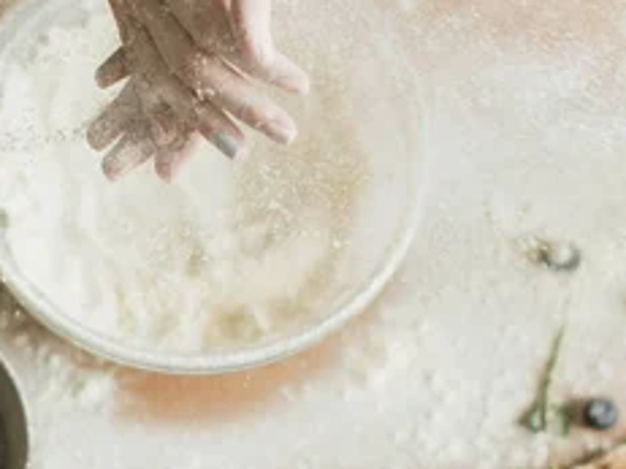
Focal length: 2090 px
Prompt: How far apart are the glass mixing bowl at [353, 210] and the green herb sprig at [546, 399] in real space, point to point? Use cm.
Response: 15.2 centimeters

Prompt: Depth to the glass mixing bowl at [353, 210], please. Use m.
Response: 1.038 meters

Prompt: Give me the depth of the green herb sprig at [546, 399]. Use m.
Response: 1.090 meters

